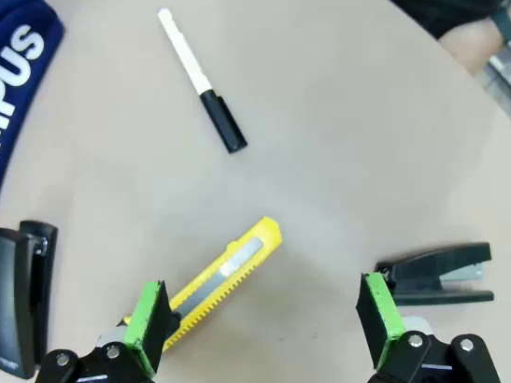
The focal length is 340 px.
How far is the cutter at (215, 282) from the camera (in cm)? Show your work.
Physical size ≈ 2.4 cm
Edges: (204, 270), (227, 295)
Size in the image = √((227 - 204)² + (295 - 270)²) = 34 px
Distance = focal length · physical size / size in the image = 340 · 2.4 / 34 = 24.0 cm
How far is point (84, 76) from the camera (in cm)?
24.6
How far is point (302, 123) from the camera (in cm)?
26.2
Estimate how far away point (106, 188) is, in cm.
24.0
